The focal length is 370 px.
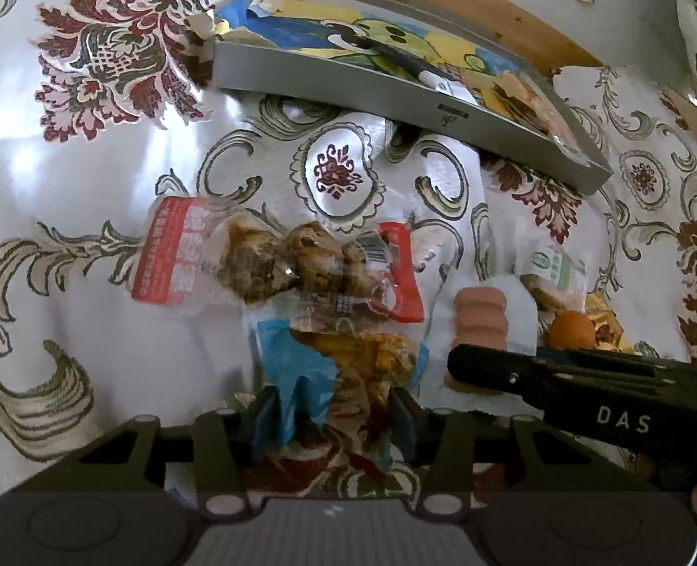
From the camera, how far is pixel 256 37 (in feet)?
0.624

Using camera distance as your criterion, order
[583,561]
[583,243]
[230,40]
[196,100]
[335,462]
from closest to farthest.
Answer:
[583,561]
[335,462]
[230,40]
[196,100]
[583,243]

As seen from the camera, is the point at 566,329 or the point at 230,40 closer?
the point at 230,40

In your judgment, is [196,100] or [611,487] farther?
[196,100]

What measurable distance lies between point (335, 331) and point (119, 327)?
10.0 cm

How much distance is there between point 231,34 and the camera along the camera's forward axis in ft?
0.618

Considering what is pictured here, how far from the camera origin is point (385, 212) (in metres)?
0.213

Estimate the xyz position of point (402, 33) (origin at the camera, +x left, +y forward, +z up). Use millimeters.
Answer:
(-66, 366, 298)

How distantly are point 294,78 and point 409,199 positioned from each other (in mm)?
111

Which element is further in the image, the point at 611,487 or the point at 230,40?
the point at 230,40

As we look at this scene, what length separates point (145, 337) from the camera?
140 mm

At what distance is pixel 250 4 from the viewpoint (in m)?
0.259

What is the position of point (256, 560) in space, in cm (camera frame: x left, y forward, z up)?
(1.3, 4.2, -4.1)

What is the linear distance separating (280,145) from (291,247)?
0.311 ft

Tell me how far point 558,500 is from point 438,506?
0.024 m

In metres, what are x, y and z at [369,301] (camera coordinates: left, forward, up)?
(-0.010, 0.186, -0.009)

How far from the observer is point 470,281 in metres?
0.227

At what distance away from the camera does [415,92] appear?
224 mm

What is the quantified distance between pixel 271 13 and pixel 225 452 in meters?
0.368

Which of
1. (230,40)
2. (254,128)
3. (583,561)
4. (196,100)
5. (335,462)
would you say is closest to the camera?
(583,561)

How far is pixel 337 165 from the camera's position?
22.3 cm

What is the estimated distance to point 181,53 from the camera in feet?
0.654

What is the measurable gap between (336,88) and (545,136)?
6.73 inches
